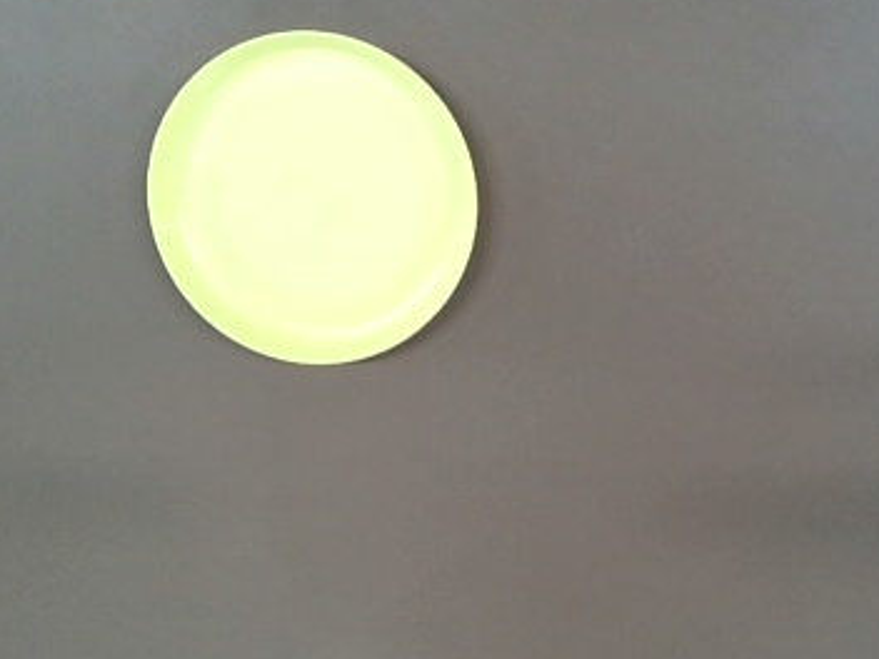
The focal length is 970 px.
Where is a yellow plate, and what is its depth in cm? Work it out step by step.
Location: (308, 183)
Edges: (312, 31), (312, 363)
Span in the image = 363 − 31 = 332 px
True span ≈ 18.7 cm
Distance = focal length × true span ÷ span in the image = 970 × 18.7 ÷ 332 = 54.6 cm
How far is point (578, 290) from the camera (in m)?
0.574
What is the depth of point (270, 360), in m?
0.585
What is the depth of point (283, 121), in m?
0.545
